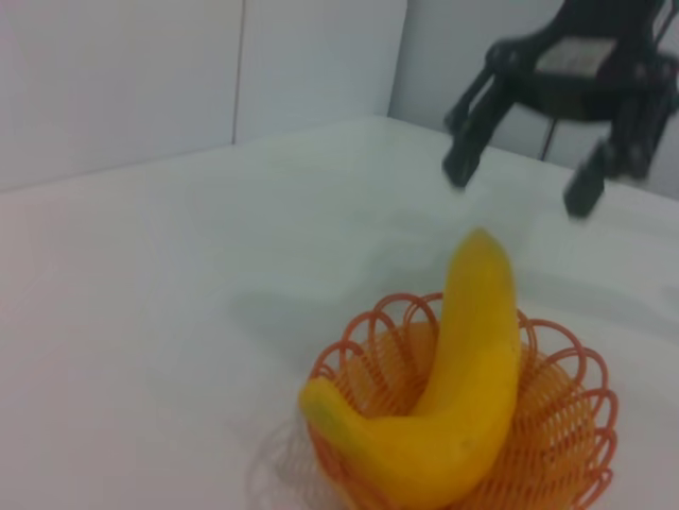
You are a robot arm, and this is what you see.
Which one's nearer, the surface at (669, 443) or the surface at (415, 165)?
the surface at (669, 443)

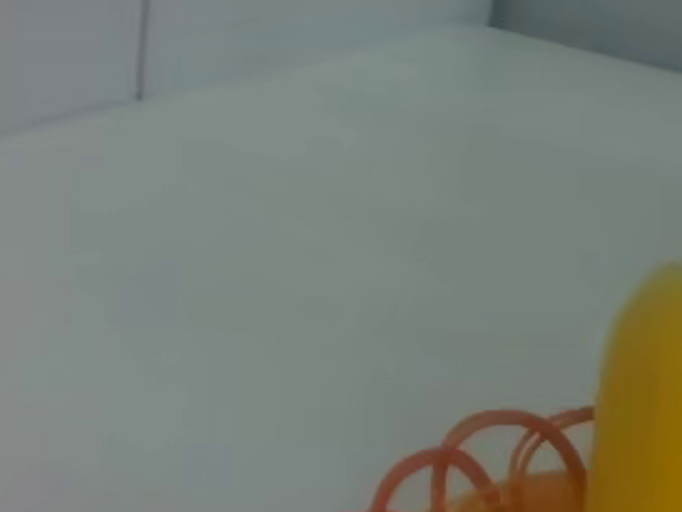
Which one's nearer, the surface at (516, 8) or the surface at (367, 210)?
the surface at (367, 210)

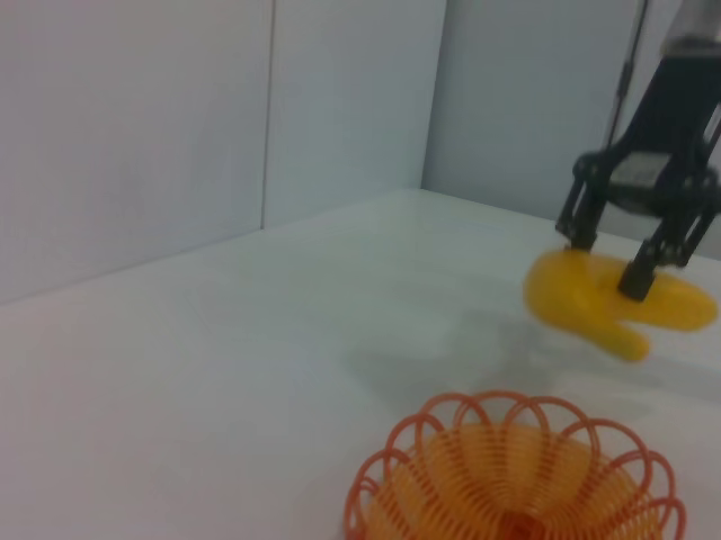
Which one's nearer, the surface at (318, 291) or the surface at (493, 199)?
the surface at (318, 291)

